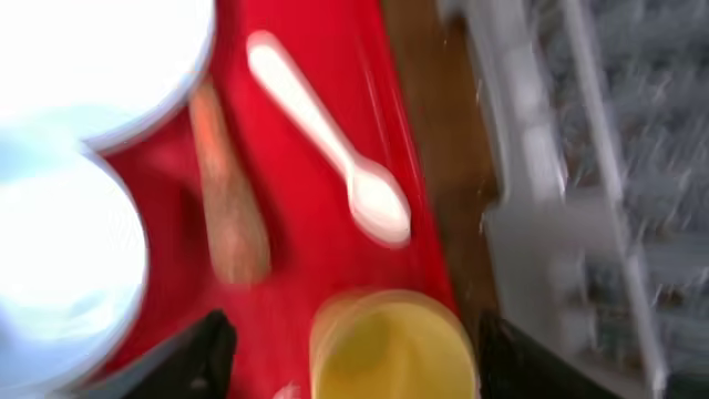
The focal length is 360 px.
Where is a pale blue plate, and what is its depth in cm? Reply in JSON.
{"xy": [100, 55], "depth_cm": 21.2}
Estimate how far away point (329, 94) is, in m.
0.247
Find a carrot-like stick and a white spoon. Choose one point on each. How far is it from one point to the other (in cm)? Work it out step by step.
Carrot-like stick: at (227, 191), depth ≈ 20.1 cm
White spoon: at (330, 131), depth ≈ 23.6 cm
Difference across the image ≈ 6.8 cm
Depth difference = 23.6 - 20.1 = 3.5 cm
Total distance = √(difference across the image² + depth difference²) = √(6.8² + 3.5²) = 7.6 cm
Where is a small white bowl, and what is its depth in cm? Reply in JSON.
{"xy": [55, 266], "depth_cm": 19.6}
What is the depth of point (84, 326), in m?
0.186
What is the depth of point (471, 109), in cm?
27.7
